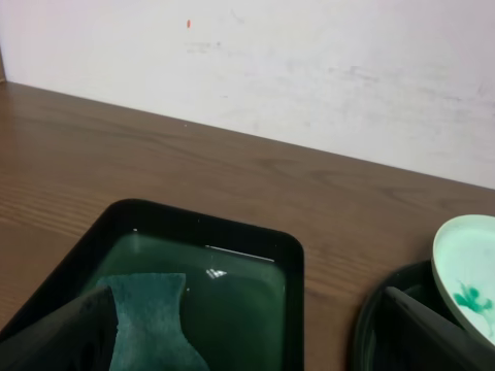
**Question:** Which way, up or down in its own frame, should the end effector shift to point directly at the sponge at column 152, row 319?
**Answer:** down

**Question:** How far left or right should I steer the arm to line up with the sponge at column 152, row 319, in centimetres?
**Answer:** 7.4 left

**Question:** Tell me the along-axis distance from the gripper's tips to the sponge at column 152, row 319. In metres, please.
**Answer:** 0.119

